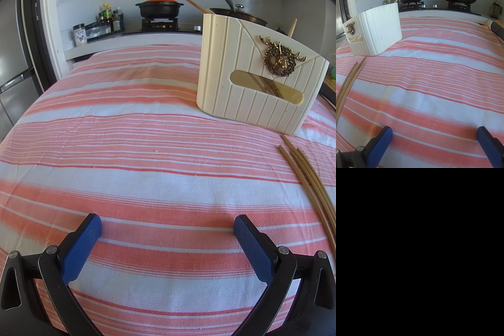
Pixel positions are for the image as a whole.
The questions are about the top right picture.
1. Depth of the holder at (376, 30) from the viewer? Roughly is fine.
21 cm.
2. By what amount is the surface at (362, 39) deeper than the surface at (400, 114)? Roughly is fine.
10 cm.
3. Compare the depth of the surface at (423, 23) and the surface at (370, 126); which is closer to the camera?
The surface at (370, 126).
4. How much farther from the viewer is the surface at (349, 64) than the surface at (471, 117)? Roughly is fine.
14 cm.
5. How far from the camera would you say the surface at (375, 61) is? Roughly is fine.
23 cm.
